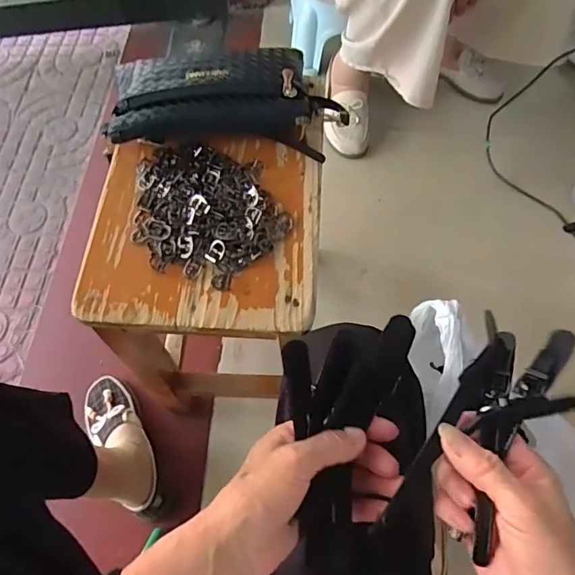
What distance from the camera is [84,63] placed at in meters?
1.225

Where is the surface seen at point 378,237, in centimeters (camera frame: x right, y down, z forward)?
(17.9, -9.9, 95.6)

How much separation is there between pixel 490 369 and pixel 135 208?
364 mm

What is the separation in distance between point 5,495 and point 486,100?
1107mm

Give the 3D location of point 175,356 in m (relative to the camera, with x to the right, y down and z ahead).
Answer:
(-0.169, 0.103, 0.737)

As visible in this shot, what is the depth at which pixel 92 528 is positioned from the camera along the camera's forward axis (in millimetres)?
585

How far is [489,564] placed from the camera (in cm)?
29.1

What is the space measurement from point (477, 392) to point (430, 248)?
0.701 m

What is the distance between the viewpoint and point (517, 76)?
1086mm

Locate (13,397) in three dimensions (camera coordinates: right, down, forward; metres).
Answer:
(-0.262, 0.106, 0.467)

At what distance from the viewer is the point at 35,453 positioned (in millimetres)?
498

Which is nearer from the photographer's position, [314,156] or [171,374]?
[314,156]

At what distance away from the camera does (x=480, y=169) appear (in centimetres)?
101.3

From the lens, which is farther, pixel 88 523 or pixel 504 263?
pixel 504 263

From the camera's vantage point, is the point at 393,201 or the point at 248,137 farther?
the point at 393,201

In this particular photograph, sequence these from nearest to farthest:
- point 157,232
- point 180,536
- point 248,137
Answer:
point 180,536 → point 157,232 → point 248,137

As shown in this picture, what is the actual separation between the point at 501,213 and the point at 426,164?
0.181m

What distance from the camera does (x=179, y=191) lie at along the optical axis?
496mm

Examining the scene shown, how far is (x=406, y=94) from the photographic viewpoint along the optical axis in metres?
0.829

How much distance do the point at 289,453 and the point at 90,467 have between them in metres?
0.374

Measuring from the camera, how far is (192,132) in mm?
517

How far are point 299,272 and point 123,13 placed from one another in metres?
1.177

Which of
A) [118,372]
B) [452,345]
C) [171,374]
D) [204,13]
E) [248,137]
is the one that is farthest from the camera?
[204,13]
